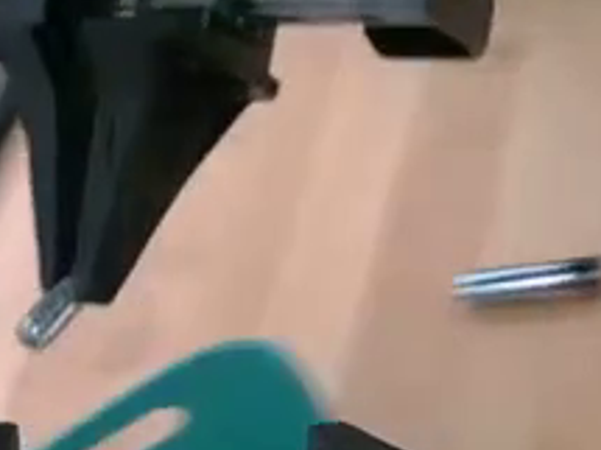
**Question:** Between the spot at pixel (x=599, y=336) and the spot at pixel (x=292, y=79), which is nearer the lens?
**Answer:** The spot at pixel (x=599, y=336)

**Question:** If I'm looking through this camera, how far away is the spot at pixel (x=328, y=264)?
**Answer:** 42.7 centimeters

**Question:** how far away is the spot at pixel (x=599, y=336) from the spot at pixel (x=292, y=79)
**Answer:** 24.2 centimeters

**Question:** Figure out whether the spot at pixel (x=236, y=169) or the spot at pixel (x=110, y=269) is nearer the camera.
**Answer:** The spot at pixel (x=110, y=269)

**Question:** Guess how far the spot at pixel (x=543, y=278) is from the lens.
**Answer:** 36.5 centimeters

